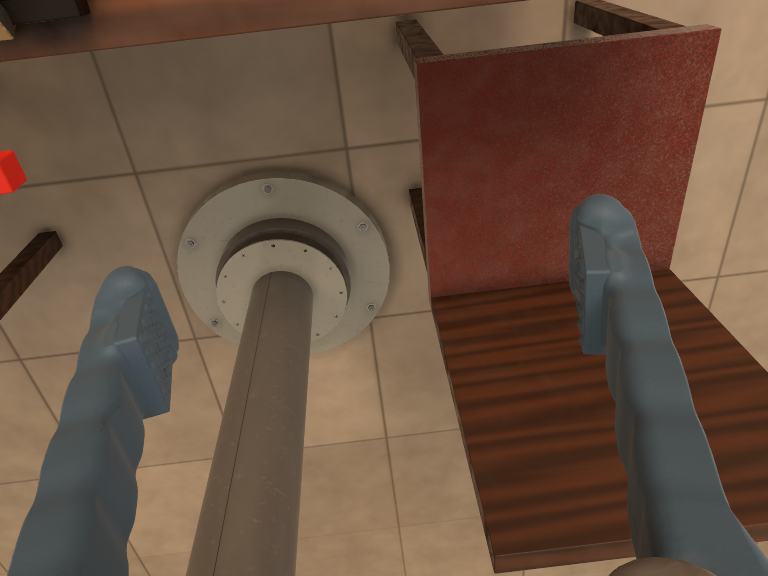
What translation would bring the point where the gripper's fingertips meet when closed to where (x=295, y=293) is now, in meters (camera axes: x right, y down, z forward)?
(-0.195, 0.017, 1.097)

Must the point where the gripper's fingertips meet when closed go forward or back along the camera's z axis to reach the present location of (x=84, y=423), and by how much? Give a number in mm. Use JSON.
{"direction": "back", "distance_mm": 61}

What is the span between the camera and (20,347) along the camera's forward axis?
157.1cm

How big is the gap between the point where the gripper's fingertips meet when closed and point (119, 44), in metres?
0.446

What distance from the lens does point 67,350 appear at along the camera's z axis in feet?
5.210

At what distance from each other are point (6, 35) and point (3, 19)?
0.040 ft

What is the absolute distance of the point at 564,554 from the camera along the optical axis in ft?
2.011

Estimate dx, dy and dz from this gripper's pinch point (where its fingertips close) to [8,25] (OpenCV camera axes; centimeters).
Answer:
(-29.7, -20.8, 27.7)

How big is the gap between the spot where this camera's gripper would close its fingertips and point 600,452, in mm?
633

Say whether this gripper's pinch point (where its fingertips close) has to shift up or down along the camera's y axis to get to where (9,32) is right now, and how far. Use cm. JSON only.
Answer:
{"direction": "up", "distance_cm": 20.2}

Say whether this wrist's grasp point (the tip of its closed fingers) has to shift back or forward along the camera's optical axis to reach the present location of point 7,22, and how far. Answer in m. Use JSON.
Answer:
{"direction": "forward", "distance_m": 0.276}

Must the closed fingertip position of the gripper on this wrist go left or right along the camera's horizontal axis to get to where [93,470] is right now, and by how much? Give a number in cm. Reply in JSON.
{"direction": "left", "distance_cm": 4.9}

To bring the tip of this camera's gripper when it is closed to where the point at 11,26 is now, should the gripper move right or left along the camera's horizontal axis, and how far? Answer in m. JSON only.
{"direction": "left", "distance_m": 0.297}

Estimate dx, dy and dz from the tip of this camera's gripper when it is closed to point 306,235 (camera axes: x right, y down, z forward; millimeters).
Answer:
(-177, -120, 1152)

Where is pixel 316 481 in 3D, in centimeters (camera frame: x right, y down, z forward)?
(-23.7, 67.9, 197.2)

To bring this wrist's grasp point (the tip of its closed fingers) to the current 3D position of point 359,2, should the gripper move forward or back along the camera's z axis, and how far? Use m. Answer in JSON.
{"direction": "forward", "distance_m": 0.315}

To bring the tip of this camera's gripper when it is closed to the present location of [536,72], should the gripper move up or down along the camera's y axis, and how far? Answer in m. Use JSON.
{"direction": "up", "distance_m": 0.310}

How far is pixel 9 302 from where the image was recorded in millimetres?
1181
